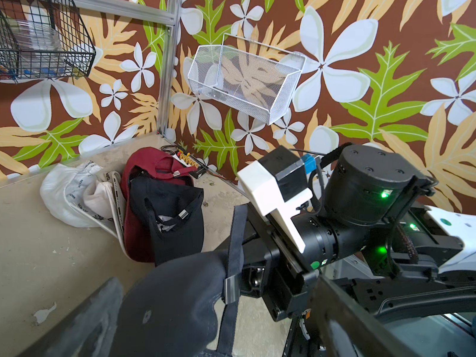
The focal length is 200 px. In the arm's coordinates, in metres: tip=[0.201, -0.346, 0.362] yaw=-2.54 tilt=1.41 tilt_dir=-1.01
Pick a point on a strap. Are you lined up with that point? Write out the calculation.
Strap: at (234, 267)
Spot straight below the gripper: (192, 338)
Error right in the picture: about 0.029 m
Error up in the picture: about 0.046 m
Picture right, in the arm's axes = (cos(yaw), sin(yaw)) = (cos(-2.54), sin(-2.54)) = (-0.824, -0.566)
Picture up, in the arm's axes = (-sin(yaw), cos(yaw)) = (0.566, -0.824)
Move = error right * picture right + error up * picture up = 0.029 * (-0.824, -0.566) + 0.046 * (0.566, -0.824) = (0.002, -0.054) m
Target = tip + move = (0.201, -0.346) + (0.002, -0.054) = (0.203, -0.400) m
Distance to move = sqrt(0.002^2 + (-0.054)^2) = 0.054 m
Lined up (within 0.02 m)? 0.054 >= 0.02, so no
